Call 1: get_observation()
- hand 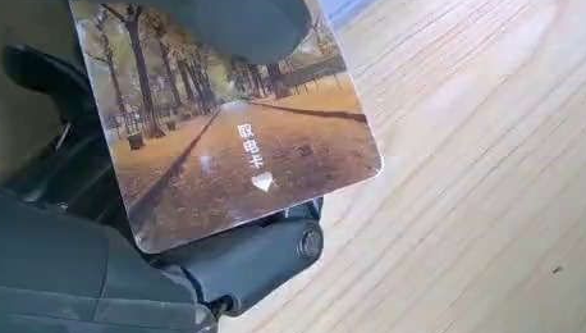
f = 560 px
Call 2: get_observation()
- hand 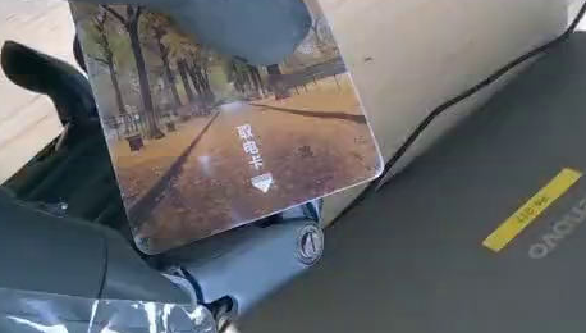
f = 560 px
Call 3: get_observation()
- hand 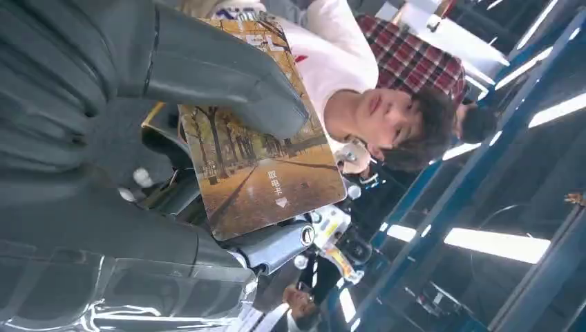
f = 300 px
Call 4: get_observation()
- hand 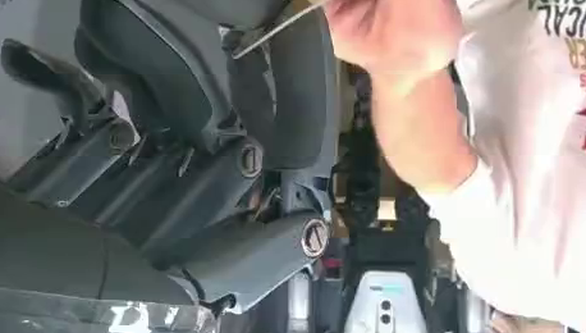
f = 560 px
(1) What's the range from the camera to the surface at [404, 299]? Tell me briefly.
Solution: 71.7 inches or so.
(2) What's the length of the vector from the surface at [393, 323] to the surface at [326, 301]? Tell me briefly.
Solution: Estimated: 10.8 inches.
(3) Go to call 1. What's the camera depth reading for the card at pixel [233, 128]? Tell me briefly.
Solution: About 4.7 inches.
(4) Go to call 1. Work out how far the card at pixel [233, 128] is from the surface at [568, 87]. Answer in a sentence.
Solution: The distance is about 8.7 inches.
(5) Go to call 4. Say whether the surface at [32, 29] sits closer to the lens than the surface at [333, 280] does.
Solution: Yes
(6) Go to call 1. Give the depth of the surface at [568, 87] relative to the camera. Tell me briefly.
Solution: Roughly 10.9 inches from the viewpoint.
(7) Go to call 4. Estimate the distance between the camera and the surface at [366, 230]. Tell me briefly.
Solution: Approximately 75.6 inches.
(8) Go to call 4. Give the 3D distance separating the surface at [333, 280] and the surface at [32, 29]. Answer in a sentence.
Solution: They're about 50.9 inches apart.
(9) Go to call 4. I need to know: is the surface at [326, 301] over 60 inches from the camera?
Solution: Yes
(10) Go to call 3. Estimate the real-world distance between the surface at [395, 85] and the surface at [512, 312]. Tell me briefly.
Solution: Estimated: 55.8 inches.
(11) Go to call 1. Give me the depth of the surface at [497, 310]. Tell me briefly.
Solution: About 10.3 inches from the camera.
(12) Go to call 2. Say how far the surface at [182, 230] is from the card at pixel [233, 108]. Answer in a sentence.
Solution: That's roughly 1.1 inches.
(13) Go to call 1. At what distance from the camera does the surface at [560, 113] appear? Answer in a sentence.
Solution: The depth is 10.9 inches.
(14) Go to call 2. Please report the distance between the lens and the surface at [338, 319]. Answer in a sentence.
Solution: The depth is 13.1 inches.
